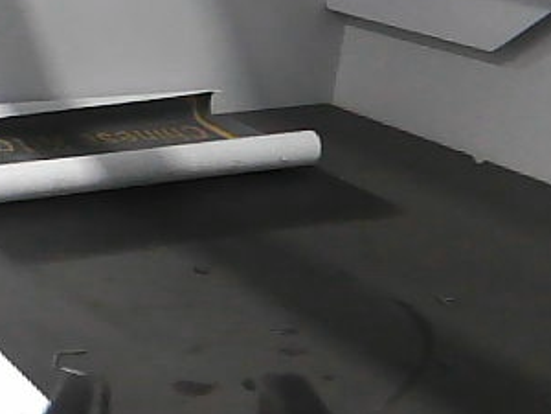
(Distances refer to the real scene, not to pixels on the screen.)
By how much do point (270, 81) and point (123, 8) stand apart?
266mm

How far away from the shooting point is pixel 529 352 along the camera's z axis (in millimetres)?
676

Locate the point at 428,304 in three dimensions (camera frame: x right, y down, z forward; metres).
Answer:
(0.118, 0.076, 0.722)

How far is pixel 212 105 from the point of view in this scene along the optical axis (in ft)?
3.788

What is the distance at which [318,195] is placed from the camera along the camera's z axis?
0.925 metres

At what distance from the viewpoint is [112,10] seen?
1.000 m

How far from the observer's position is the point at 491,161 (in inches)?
44.48

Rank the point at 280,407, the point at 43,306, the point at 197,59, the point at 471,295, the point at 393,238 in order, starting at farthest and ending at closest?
the point at 197,59, the point at 393,238, the point at 471,295, the point at 43,306, the point at 280,407

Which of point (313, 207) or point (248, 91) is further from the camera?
point (248, 91)

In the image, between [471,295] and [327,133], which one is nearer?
[471,295]

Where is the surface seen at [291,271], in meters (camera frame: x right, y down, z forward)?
(0.013, 0.052, 0.739)

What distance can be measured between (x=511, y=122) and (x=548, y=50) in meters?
0.094

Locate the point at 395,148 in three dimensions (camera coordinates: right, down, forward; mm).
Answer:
(146, -72, 1132)

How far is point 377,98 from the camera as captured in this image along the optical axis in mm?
1245

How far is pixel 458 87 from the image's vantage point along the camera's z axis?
45.12 inches

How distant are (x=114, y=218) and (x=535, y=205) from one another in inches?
18.31

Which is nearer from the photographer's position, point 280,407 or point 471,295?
point 280,407

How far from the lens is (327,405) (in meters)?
0.562

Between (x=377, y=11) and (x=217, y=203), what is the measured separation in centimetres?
44.7

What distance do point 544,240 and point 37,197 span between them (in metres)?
0.479

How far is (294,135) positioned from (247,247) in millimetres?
229

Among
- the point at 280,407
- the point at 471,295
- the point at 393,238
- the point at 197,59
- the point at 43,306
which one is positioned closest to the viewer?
the point at 280,407

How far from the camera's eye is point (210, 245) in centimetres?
76.4
